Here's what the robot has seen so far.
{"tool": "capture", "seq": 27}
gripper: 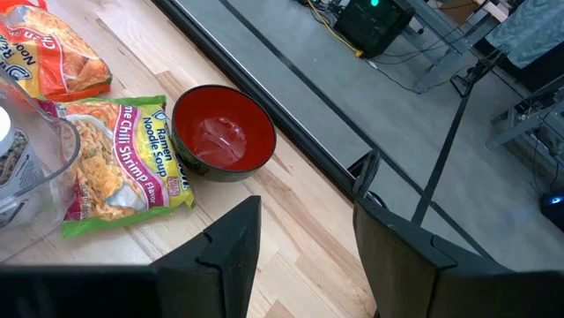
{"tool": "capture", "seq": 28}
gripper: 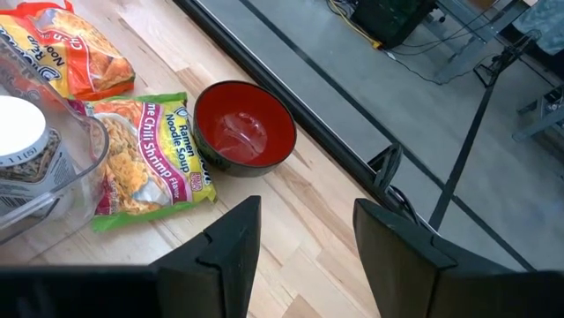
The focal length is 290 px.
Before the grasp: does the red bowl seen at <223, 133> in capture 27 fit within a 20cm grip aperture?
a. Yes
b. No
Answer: a.
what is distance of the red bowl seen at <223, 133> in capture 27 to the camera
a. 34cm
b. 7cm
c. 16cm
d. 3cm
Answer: a.
